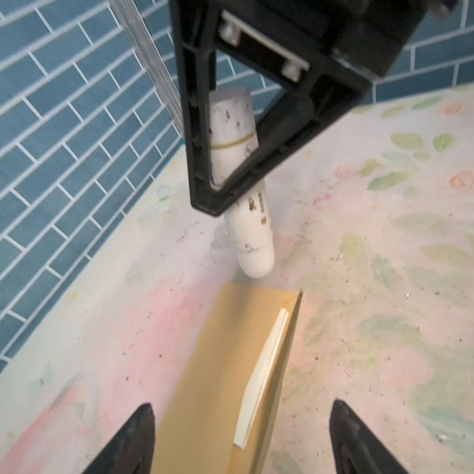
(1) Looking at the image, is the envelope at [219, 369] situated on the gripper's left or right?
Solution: Left
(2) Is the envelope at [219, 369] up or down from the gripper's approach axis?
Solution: Down
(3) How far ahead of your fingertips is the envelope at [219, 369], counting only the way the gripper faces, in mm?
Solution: Roughly 146 millimetres
